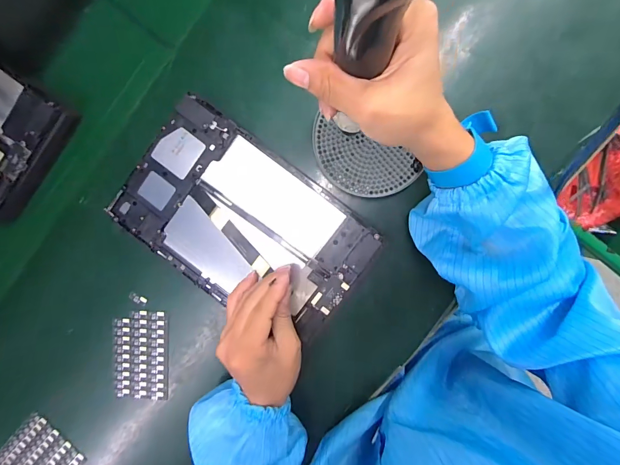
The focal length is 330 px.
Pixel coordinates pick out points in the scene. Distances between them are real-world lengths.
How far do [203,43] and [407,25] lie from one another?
260 millimetres

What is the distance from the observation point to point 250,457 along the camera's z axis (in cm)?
29.1

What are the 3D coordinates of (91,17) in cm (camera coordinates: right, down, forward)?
(-23.6, -23.2, 36.1)

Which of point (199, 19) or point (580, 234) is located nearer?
point (199, 19)

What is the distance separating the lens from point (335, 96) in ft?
0.65

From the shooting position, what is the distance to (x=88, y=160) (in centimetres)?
38.2

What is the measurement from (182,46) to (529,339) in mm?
443

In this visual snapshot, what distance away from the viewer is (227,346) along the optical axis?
27.7cm

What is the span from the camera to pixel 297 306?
0.33m

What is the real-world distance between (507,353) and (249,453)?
23.9 cm

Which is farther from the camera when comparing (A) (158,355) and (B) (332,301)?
(A) (158,355)

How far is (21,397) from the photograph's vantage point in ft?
1.85

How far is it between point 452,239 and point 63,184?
1.392 ft

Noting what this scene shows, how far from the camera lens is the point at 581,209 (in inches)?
21.01

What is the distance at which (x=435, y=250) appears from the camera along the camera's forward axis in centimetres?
30.4

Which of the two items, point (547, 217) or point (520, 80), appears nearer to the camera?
point (547, 217)

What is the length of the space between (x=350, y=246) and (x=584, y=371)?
20.2 centimetres

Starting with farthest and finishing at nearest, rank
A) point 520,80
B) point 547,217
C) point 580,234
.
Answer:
point 580,234
point 520,80
point 547,217

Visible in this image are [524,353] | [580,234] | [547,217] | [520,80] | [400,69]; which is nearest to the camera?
[400,69]

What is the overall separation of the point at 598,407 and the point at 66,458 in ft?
1.74

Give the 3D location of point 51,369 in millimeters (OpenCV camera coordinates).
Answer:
(-462, 245, 596)

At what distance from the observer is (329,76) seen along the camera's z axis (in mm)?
197

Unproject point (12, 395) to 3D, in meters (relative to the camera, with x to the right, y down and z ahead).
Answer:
(-0.488, 0.267, 0.547)
